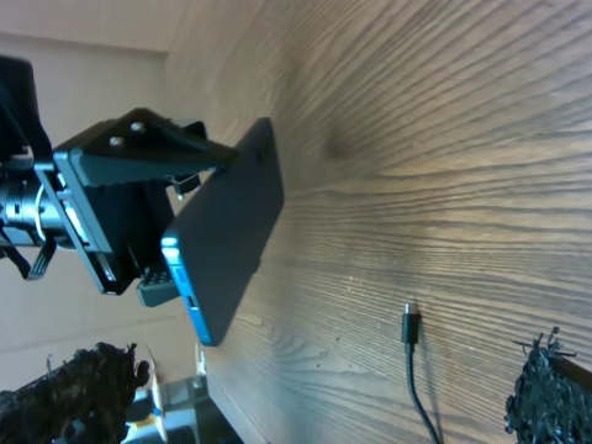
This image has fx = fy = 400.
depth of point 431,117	24.0 centimetres
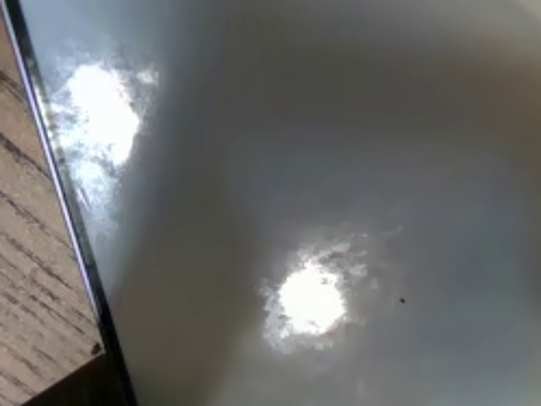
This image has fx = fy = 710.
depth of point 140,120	7.9 centimetres
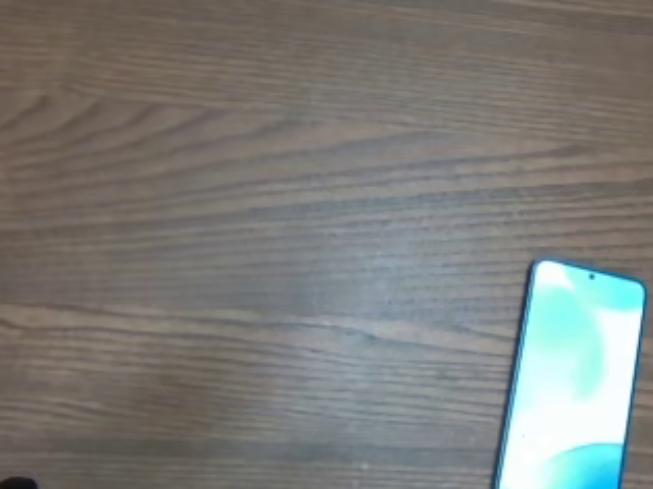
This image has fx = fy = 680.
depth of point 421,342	39.4 centimetres
